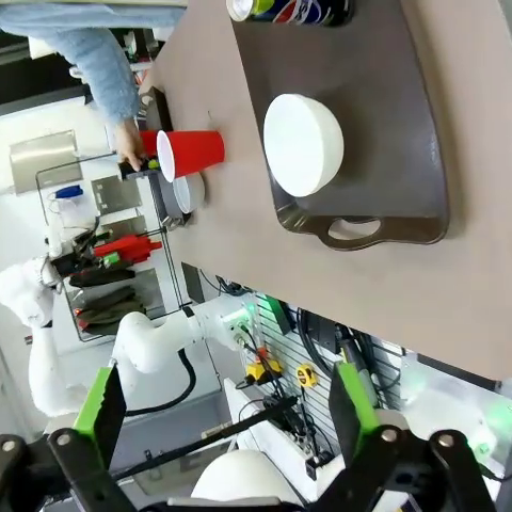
1. how long the red cup at (186,152) in real life
125 mm
2. Width across the red cup at (186,152), please.
77 mm
3. At what distance from the camera does the bowl at (302,130) appear?
372 mm
